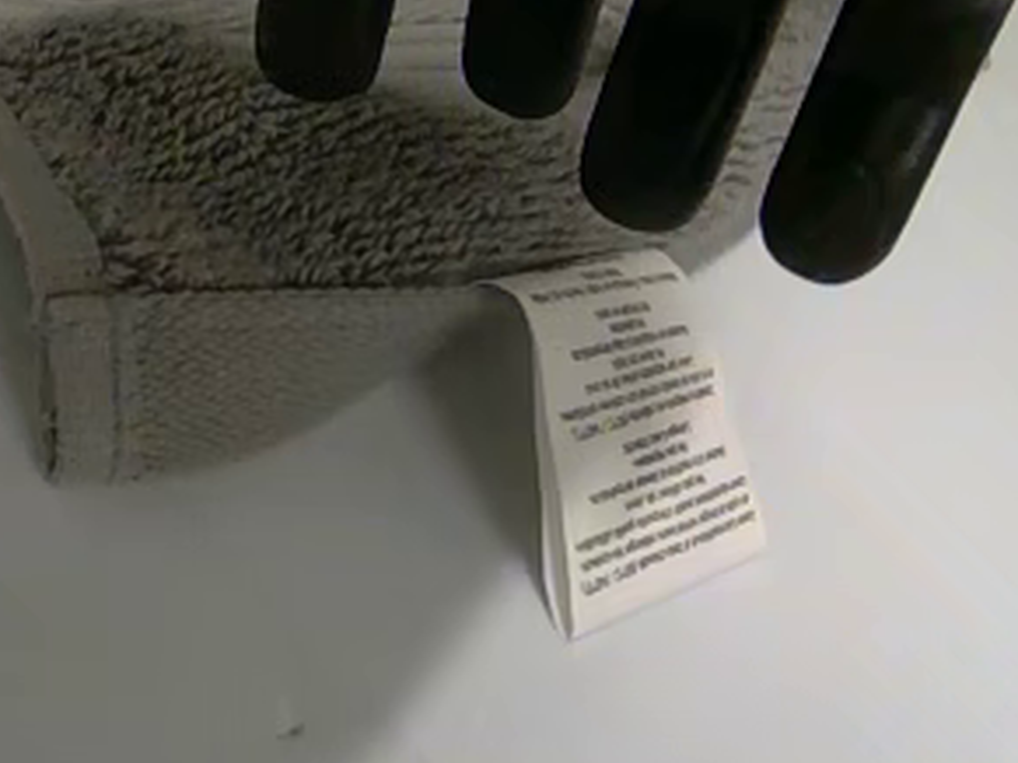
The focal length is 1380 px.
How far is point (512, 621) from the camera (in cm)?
15.9
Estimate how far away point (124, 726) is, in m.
0.12
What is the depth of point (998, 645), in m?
0.21
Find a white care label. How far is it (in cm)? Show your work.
Pixel: (641, 449)
Opposite edges: (580, 263), (663, 596)
Span in pixels = √((663 - 580)² + (596 - 263)²) = 343 px
True span ≈ 4.4 cm
Distance from the camera = focal length · true span / span in pixels = 1380 · 4.4 / 343 = 17.7 cm
